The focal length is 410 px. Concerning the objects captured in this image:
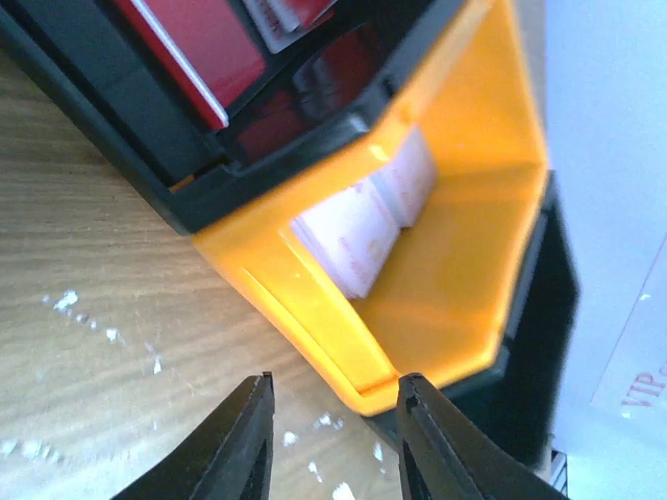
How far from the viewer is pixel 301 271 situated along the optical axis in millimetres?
141

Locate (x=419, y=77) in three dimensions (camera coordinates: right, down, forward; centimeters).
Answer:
(2.8, -5.6, 12.9)

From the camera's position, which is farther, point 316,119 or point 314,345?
point 314,345

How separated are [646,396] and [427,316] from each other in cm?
48.9

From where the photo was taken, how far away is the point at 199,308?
16.2 centimetres

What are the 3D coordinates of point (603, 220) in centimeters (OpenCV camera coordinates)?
(34.8, -4.4, 51.8)

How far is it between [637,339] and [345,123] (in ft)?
1.86

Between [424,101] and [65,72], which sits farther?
[424,101]

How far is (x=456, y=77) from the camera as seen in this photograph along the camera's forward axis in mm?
225

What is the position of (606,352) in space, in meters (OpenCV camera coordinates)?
(0.359, 0.129, 0.530)

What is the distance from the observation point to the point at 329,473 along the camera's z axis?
220 millimetres

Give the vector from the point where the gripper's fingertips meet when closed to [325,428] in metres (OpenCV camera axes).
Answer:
(-0.004, 0.058, 0.121)

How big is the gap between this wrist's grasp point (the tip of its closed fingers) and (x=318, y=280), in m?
0.06

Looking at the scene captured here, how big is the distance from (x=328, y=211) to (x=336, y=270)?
3.0cm

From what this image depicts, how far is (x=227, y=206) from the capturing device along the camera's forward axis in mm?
121

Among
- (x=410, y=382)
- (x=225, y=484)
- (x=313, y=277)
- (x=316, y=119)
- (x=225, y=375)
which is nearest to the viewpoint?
(x=225, y=484)

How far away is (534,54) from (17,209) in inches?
20.54

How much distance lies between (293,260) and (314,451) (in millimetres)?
124

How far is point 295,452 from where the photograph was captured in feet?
0.66

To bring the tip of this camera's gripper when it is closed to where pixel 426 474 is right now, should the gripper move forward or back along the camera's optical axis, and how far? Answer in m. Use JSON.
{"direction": "back", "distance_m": 0.021}

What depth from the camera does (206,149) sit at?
0.11 m

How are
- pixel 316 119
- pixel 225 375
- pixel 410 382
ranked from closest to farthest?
pixel 410 382
pixel 316 119
pixel 225 375

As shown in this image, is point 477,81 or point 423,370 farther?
point 477,81

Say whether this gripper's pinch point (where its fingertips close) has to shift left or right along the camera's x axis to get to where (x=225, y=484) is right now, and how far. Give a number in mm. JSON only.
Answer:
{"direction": "left", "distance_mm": 17}

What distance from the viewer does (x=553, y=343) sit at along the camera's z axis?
289 millimetres

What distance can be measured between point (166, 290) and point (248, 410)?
0.09 metres

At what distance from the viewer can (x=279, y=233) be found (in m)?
0.13
